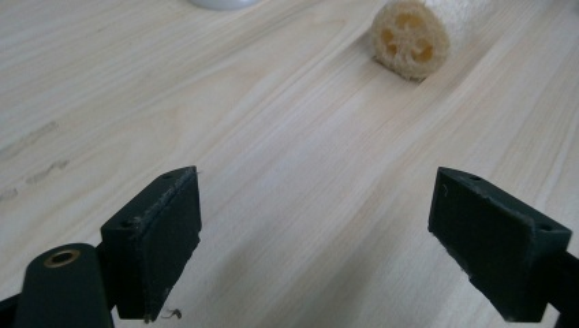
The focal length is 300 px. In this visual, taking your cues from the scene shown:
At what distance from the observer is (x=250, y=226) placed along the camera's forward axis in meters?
0.13

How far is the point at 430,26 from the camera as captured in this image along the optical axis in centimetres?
14.7

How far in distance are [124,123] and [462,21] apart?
0.18 metres

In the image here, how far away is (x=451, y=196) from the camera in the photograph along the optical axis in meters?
0.09

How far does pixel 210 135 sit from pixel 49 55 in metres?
0.12

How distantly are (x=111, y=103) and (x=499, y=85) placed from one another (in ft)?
0.76

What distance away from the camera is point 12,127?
0.15m

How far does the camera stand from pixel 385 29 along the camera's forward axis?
166 mm

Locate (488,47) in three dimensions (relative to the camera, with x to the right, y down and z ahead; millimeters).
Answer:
(137, -81, 203)

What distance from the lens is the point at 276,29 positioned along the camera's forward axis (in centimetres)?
20.2

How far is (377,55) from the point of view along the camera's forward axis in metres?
0.18

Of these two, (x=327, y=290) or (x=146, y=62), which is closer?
(x=327, y=290)

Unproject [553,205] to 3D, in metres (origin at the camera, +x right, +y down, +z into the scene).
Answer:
(0.128, 0.020, 0.142)

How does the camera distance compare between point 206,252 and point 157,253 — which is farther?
point 206,252

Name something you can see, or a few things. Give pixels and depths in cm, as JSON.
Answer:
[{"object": "loofah", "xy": [411, 38], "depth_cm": 15.9}]

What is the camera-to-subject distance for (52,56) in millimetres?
180

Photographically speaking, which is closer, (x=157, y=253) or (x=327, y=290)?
(x=157, y=253)
